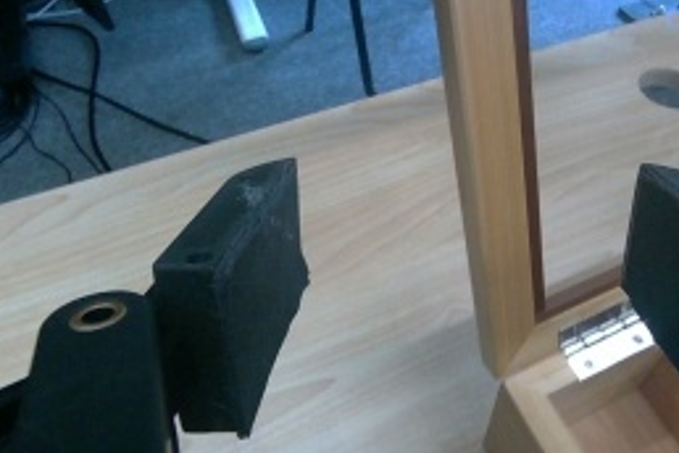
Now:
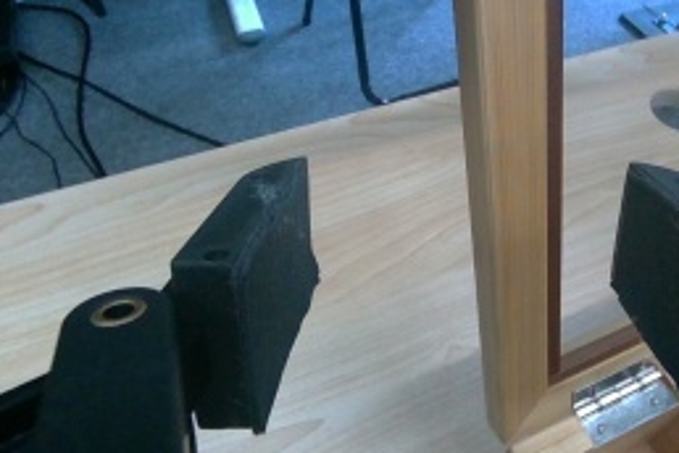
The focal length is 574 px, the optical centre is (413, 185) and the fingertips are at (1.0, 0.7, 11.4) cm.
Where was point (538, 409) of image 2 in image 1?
[526, 346]
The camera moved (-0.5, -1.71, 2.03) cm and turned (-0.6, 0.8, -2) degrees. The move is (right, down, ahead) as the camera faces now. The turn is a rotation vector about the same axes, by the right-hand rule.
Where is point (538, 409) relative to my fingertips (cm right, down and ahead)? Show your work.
In image 1: (526, 346)
Lens distortion: small
Without the rotation = (526, 346) rotated by (0.6, -0.8, 2) degrees = (512, 343)
Parallax in y = 343 - 409 = -66 px
Pixels from centre = 343 - 185 = 158 px
Depth = (focal length × move down - pixels from centre × move ahead) / parallax = (574 × (-1.71) - 158 × 2.03) / (-66) = (-981.54 - 320.74) / (-66) = -1302.28 / (-66) = 19.7 cm
Right of the camera = (x - centre x) × depth / focal length = (538 - 413) × 19.7 / 574 = 4.3 cm
Down from the camera = (y - centre y) × depth / focal length = (409 - 185) × 19.7 / 574 = 7.7 cm
Offset = (right, down, depth) - fingertips = (4.3, 7.7, 19.7) - (1.0, 0.7, 11.4) = (3.3, 7.0, 8.3) cm
Between the fingers? no
